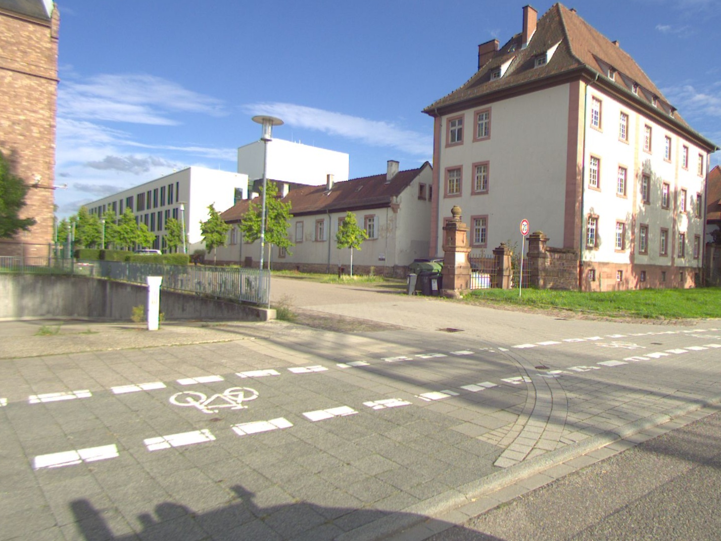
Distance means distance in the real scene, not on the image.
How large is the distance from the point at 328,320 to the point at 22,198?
2739 cm

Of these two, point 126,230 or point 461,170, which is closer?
point 461,170

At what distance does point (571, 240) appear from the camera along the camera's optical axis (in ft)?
87.8

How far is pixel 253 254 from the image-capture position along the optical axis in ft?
185

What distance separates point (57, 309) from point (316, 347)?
2468 cm

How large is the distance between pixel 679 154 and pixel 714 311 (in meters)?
25.4

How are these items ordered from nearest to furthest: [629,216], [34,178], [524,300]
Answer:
[524,300] < [629,216] < [34,178]

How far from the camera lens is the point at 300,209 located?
158 ft

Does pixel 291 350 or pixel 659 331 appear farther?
pixel 659 331

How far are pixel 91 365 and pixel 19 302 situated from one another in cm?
2608

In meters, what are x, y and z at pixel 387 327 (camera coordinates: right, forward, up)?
(0.60, 11.02, -1.20)

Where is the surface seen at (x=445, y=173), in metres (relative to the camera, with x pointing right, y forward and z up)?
(5.82, 33.92, 6.35)

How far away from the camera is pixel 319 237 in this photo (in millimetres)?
46450

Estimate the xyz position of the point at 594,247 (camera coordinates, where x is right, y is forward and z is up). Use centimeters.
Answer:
(1333, 2787, 126)

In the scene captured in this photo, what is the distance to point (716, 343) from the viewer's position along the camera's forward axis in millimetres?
9364

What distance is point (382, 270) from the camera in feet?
127

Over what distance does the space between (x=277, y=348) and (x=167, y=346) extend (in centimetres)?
163

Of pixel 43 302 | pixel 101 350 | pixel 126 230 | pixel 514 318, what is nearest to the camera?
pixel 101 350

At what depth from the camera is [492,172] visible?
30.8 meters

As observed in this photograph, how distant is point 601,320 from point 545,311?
2.41 meters

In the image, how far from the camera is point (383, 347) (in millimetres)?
8272

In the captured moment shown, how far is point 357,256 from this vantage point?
4150 cm

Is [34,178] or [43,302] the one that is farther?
[34,178]
